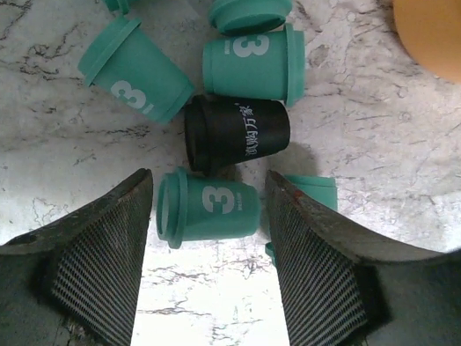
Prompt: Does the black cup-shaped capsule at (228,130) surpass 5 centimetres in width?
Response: Nope

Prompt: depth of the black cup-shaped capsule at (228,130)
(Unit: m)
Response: 0.14 metres

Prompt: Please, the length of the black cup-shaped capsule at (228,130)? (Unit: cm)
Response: 5 centimetres

